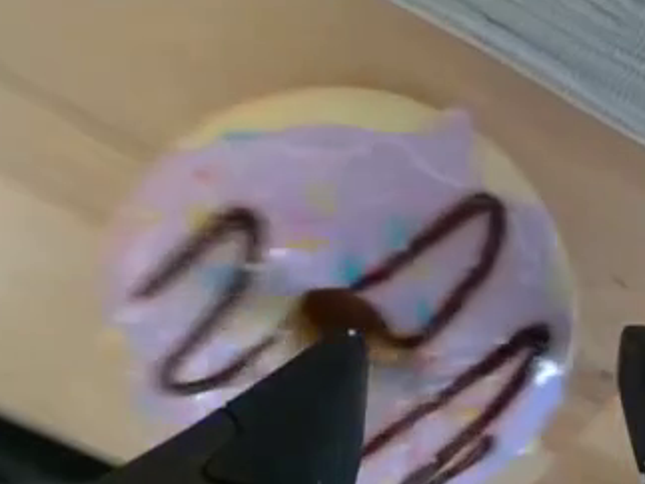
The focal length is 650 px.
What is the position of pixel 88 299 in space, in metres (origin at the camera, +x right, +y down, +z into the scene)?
(-0.047, 0.012, 0.145)

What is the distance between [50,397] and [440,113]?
11.5 cm

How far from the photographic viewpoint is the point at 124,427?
0.162m

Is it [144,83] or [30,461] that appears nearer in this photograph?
[144,83]

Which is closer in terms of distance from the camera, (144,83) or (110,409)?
(144,83)

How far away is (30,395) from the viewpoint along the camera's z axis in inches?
6.50

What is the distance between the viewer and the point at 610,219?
102 millimetres

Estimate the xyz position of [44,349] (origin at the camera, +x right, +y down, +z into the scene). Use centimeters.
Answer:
(-5.9, 2.4, 15.6)

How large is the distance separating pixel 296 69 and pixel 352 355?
49mm

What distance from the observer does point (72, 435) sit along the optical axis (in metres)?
0.167

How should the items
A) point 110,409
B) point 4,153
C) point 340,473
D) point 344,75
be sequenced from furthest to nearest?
point 110,409, point 4,153, point 344,75, point 340,473

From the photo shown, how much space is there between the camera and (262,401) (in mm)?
74

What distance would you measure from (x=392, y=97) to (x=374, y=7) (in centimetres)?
1.4

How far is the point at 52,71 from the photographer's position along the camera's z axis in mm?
121

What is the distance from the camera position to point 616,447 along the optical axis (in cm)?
12.4

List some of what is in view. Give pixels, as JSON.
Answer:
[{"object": "pink dark-striped donut", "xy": [340, 289]}]

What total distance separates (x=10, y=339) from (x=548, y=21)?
13.1 centimetres

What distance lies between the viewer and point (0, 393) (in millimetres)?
167
